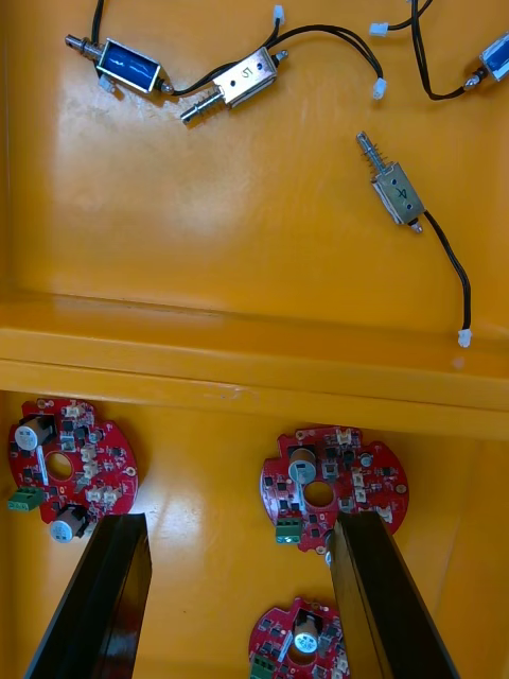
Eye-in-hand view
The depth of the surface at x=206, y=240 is 9 inches.
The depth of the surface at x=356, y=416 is 8 inches.
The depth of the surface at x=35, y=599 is 12 inches.
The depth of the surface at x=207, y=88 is 9 inches.
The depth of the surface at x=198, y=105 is 8 inches.
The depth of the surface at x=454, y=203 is 9 inches.
